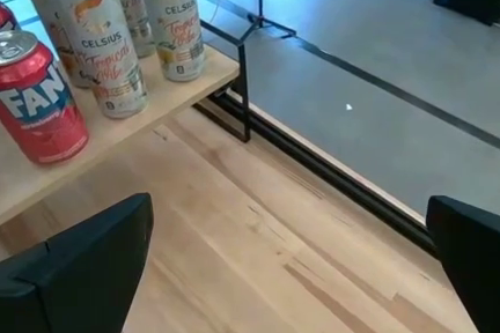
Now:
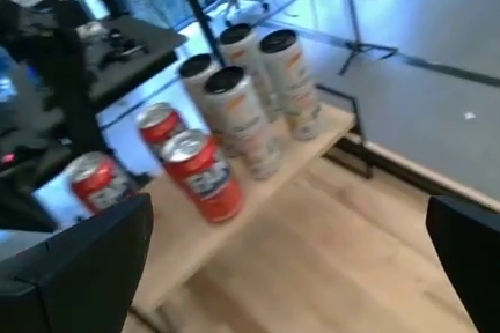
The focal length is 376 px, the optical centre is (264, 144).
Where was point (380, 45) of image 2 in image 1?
[280, 24]
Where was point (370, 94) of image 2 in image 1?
[263, 70]
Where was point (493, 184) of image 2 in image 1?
[358, 172]
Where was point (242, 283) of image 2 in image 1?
hidden
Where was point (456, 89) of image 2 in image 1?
[341, 81]
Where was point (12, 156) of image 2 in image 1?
out of view
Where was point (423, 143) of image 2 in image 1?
[304, 126]
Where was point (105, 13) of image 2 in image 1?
out of view
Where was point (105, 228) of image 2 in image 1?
on the gripper
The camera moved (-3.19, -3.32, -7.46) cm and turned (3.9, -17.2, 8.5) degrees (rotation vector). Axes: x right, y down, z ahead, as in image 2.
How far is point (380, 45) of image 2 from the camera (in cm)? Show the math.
Same point in image 1: (280, 24)
Lens distortion: small
With the camera's turn undone = (280, 24) rotated by (-3.9, 17.2, -8.5) degrees = (379, 37)
Shift in y = 37 - 45 = -8 px, too small to triangulate
Depth ≈ 253.6 cm
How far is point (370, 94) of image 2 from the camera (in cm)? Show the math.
Same point in image 1: (263, 70)
Lens distortion: small
With the camera's turn undone = (263, 70) rotated by (-3.9, 17.2, -8.5) degrees = (369, 86)
Shift in y = 86 - 94 = -8 px, too small to triangulate
Depth ≈ 220.5 cm
